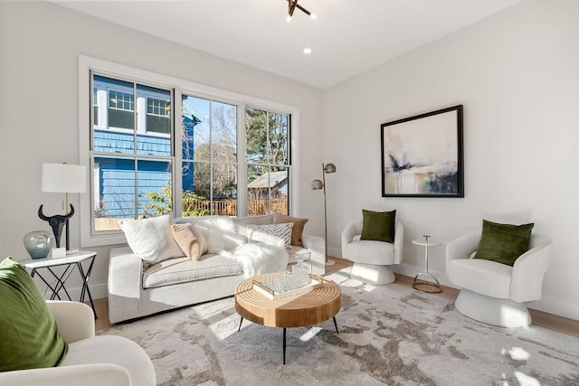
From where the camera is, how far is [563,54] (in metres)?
2.59

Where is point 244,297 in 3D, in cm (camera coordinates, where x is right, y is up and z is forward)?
(-34, -80, 209)

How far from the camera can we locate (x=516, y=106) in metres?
2.88

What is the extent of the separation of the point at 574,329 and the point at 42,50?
556cm

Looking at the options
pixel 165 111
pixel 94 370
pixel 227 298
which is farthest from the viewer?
pixel 165 111

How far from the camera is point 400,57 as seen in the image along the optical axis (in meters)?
3.93

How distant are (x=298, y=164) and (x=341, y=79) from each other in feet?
5.38

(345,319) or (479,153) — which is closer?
(345,319)

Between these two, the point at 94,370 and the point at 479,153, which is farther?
the point at 479,153

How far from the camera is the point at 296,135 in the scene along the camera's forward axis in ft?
15.9

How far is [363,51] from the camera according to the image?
3771mm

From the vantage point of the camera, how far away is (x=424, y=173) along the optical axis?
11.9 feet

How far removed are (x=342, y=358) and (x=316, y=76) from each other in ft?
13.5

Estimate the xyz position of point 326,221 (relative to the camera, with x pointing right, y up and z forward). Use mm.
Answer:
(641, -506, 4781)

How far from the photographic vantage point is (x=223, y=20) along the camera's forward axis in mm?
3094

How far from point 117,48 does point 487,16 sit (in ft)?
13.8

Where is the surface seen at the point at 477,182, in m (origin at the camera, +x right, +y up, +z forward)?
(2.18, 0.13, 3.17)

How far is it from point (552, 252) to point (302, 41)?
11.7 ft

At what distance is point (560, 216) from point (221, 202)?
3862 millimetres

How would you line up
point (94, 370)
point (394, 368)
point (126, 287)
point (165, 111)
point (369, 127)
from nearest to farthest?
1. point (94, 370)
2. point (394, 368)
3. point (126, 287)
4. point (165, 111)
5. point (369, 127)

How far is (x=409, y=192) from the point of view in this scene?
12.5 feet

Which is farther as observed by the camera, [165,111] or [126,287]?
[165,111]

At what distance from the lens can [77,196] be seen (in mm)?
2934
